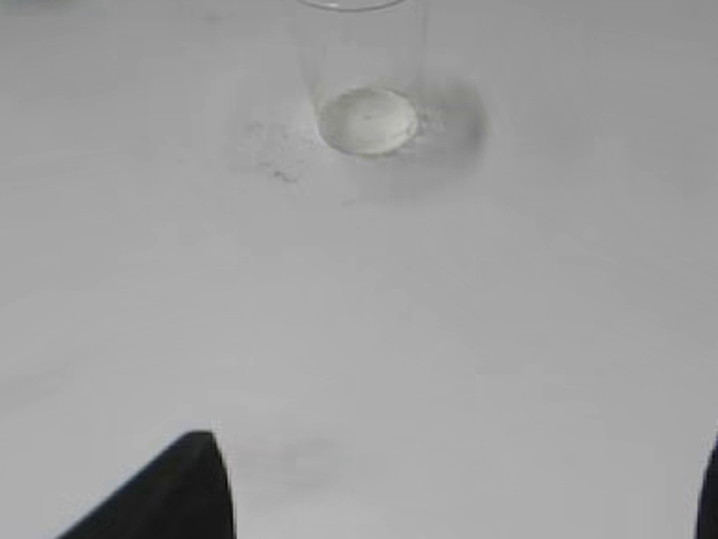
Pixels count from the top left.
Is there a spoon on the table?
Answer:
No, there is no spoon in view.
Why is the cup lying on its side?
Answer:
The cup isn't on its side; it is standing upright.
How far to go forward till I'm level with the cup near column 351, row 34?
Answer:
roughly 0.327 m
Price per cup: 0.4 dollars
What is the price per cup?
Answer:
0.4 dollars
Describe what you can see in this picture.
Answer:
A clear cup stands on a pale, slightly smudged surface, with dark gripper fingers showing at the lower corners.
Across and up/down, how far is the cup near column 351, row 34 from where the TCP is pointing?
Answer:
left by 0.047 m, up by 0.016 m
